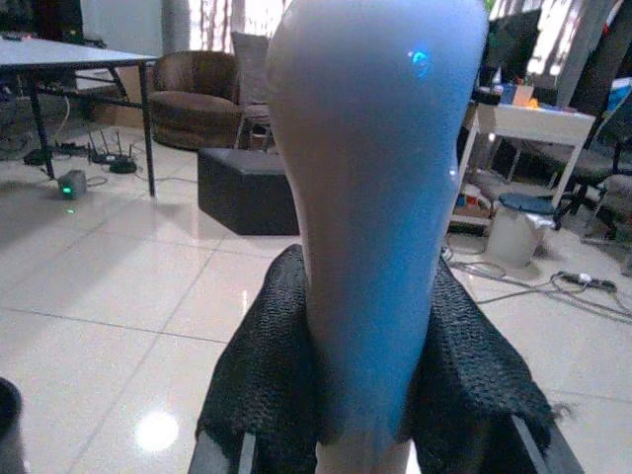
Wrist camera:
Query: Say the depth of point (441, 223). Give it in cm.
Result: 5.7 cm
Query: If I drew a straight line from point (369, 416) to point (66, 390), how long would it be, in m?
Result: 1.077 m
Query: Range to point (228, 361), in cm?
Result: 6.2 cm
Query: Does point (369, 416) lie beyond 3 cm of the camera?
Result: Yes
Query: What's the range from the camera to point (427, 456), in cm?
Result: 6.6 cm
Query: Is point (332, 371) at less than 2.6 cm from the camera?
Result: No
